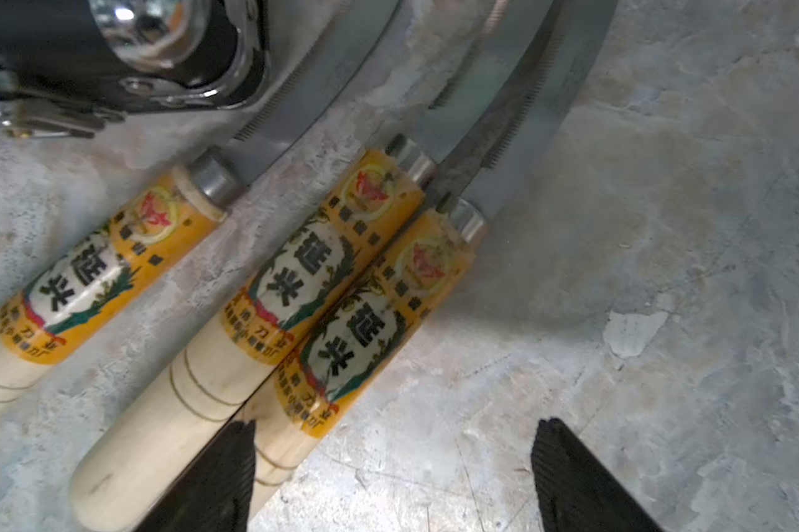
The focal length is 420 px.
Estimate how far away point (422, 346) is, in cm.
13.7
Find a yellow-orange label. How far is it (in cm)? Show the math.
Position in the image: (89, 288)
Edge pixels: (12, 349), (187, 200)
Apparent span = sqrt((187 - 12)^2 + (349 - 200)^2) = 230 px
Actual span ≈ 6.3 cm
Distance from the camera = focal length * actual span / apparent span = 420 * 6.3 / 230 = 11.5 cm
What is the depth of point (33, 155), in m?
0.139
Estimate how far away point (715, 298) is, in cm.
13.4
